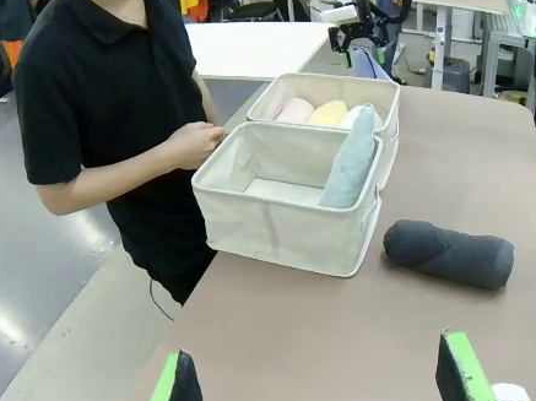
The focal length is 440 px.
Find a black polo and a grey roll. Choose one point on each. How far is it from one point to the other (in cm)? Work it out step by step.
Black polo: at (107, 87), depth ~ 67.1 cm
Grey roll: at (477, 261), depth ~ 62.6 cm
Gap across the image ~ 64.6 cm
Depth gap = 67.1 - 62.6 = 4.5 cm
Distance = sqrt(gap across the image**2 + depth gap**2) = sqrt(64.6**2 + 4.5**2) = 64.8 cm
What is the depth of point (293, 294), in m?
0.698
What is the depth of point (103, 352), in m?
1.671
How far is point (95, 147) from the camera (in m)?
0.728
